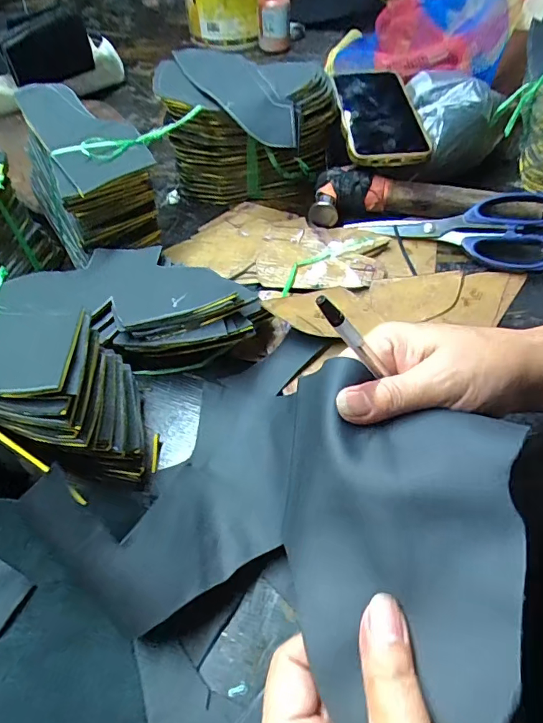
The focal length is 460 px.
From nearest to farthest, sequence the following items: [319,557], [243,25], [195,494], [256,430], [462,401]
[319,557]
[462,401]
[195,494]
[256,430]
[243,25]

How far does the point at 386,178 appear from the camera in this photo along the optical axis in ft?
1.523

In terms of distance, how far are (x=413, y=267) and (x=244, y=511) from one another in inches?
11.15

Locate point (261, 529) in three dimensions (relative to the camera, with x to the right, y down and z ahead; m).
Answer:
(-0.006, 0.102, 0.282)

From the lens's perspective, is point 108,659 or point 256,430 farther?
point 256,430

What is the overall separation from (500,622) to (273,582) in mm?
132

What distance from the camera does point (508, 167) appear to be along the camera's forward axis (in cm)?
53.0

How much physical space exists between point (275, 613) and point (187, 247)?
0.338 metres

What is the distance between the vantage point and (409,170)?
1.520 feet

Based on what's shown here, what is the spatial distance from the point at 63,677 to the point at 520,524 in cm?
23.8

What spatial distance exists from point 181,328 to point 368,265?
7.50 inches

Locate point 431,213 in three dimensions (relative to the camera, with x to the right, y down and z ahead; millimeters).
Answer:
(162, -150, 472)

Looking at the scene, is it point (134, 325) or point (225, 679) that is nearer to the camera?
point (225, 679)

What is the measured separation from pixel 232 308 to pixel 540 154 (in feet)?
1.148

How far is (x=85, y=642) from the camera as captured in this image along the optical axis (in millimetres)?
251

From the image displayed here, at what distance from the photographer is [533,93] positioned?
1.524 feet

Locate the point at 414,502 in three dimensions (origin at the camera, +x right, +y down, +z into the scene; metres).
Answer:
(0.066, 0.065, 0.214)

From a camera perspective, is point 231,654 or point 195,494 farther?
point 195,494

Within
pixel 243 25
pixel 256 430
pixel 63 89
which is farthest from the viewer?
pixel 243 25

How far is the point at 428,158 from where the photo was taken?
1.522 ft

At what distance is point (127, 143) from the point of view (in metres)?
0.407

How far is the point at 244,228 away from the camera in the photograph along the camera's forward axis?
1.573 feet

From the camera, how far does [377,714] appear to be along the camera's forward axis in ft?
0.568
